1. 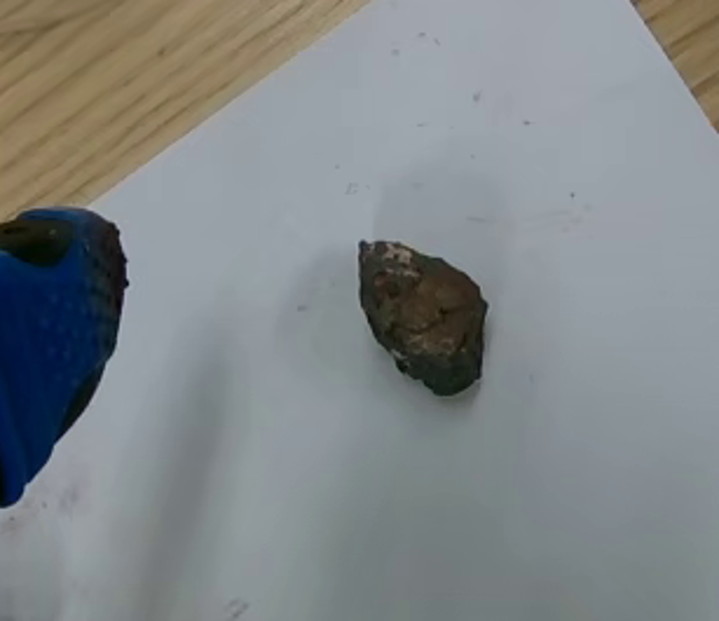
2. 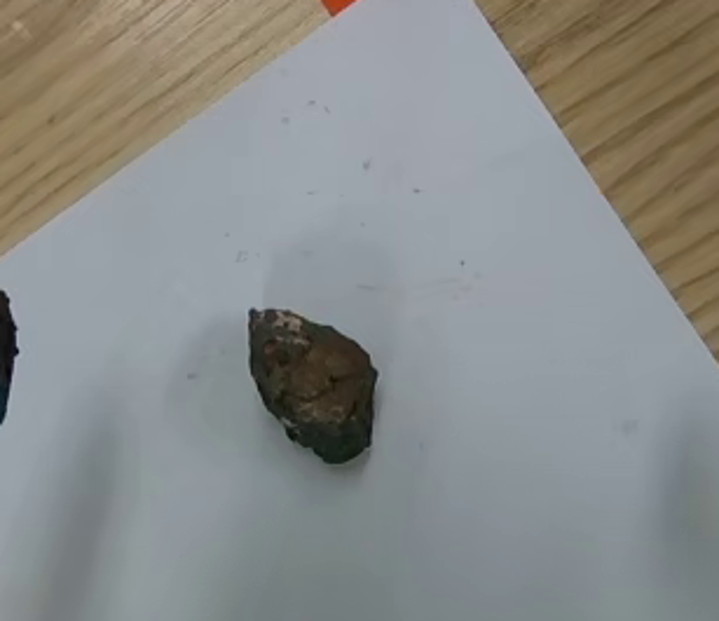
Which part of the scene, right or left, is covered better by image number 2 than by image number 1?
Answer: right
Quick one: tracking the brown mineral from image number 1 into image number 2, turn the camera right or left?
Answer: left
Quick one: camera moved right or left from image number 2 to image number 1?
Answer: left
